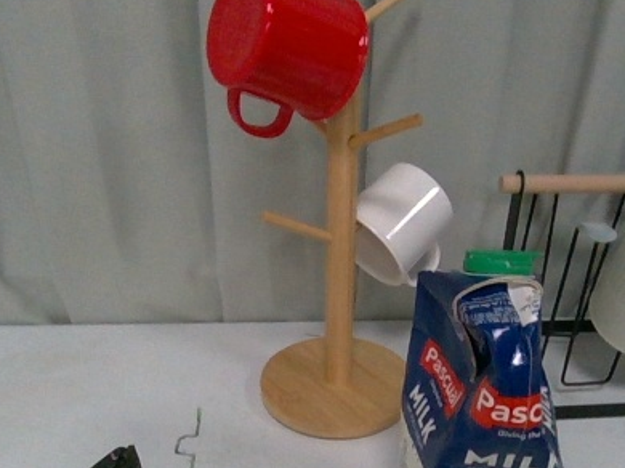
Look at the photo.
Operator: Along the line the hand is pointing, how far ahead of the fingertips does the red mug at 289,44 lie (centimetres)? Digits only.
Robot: 28.6
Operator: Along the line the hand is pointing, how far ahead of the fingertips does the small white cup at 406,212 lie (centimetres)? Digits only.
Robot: 35.7
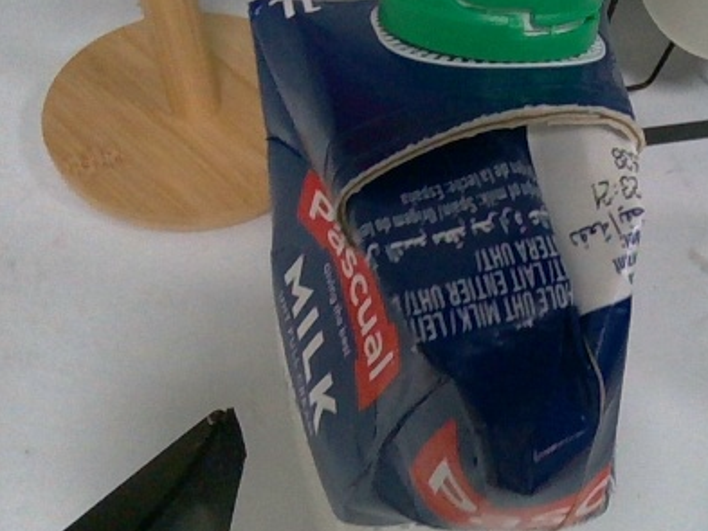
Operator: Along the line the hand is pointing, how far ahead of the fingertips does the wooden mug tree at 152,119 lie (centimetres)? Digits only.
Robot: 22.4
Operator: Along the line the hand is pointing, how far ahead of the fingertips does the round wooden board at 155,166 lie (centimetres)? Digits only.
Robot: 20.3
